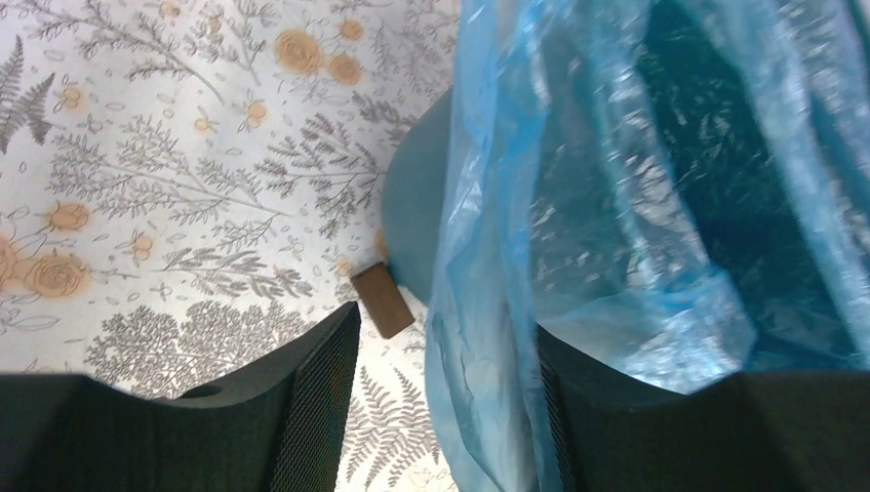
<question>The wooden block at pixel (372, 282) length?</question>
<answer>~6.0 centimeters</answer>
<question>How far are the trash bag at pixel (657, 231) and the wooden block at pixel (372, 282) from each other?</question>
<answer>~26.6 centimeters</answer>
<question>Set the gripper width for the wooden block at pixel (372, 282): how wide is it?</question>
<answer>~3.0 centimeters</answer>
<question>For the wooden block at pixel (372, 282) and the trash bag at pixel (657, 231), which is farther from the camera?</question>
<answer>the wooden block</answer>
